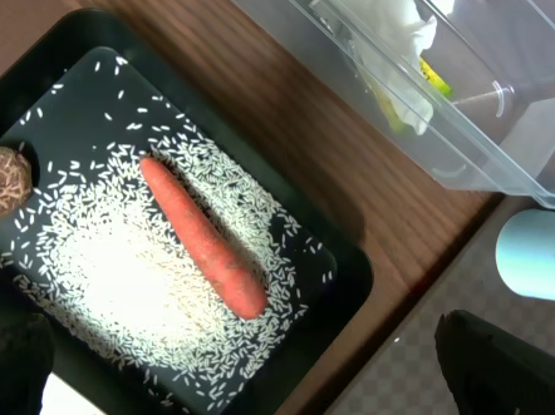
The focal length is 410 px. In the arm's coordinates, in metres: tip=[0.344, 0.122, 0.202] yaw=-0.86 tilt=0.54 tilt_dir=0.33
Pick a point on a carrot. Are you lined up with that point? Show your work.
Carrot: at (222, 266)
Going straight down, the gripper lands at: (184, 249)
Offset right in the image ≈ 0.025 m
Offset up in the image ≈ -0.011 m
Image right, in the arm's axes = (cos(yaw), sin(yaw)) = (cos(-0.86), sin(-0.86)) = (0.652, -0.758)
Image up, in the arm's axes = (-sin(yaw), cos(yaw)) = (0.758, 0.652)
Move = offset right × image right + offset up × image up = 0.025 × (0.652, -0.758) + (-0.011) × (0.758, 0.652) = (0.008, -0.026) m
Target = tip + move = (0.344, 0.122) + (0.008, -0.026) = (0.352, 0.096) m
Length of the move = √(0.008² + (-0.026)²) = 0.027 m
Lined up (within 0.02 m)? 0.027 ≥ 0.02, so no
